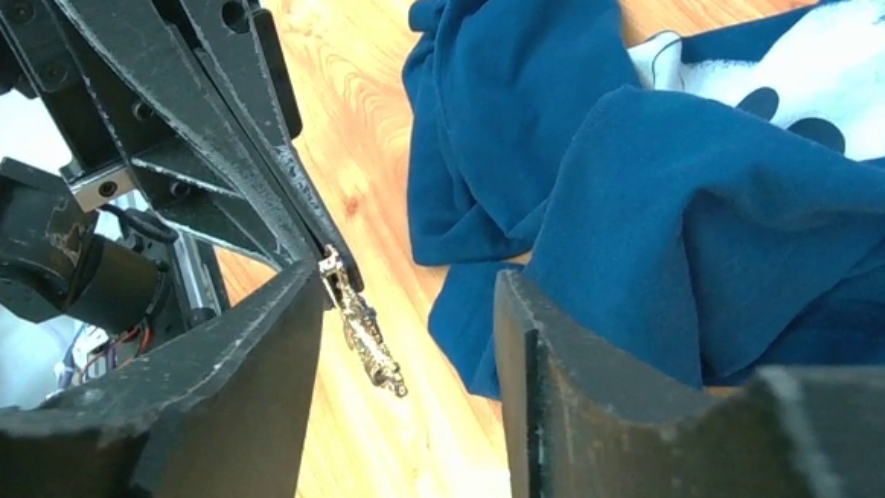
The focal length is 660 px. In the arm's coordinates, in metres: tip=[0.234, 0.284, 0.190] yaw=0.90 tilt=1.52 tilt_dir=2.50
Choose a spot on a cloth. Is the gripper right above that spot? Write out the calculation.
Cloth: at (773, 181)
Spot straight below the gripper: (642, 455)
Offset right in the picture ≈ 0.079 m
Offset up in the picture ≈ 0.036 m
Picture right, in the arm's axes = (cos(yaw), sin(yaw)) = (cos(0.90), sin(0.90)) = (0.622, 0.783)
Picture up, in the arm's axes = (-sin(yaw), cos(yaw)) = (-0.783, 0.622)
Move = offset right × picture right + offset up × picture up = 0.079 × (0.622, 0.783) + 0.036 × (-0.783, 0.622) = (0.021, 0.084) m
Target = tip + move = (0.234, 0.284) + (0.021, 0.084) = (0.255, 0.368) m
Distance to move = √(0.021² + 0.084²) = 0.087 m
Lined up (within 0.02 m)? 0.087 ≥ 0.02, so no
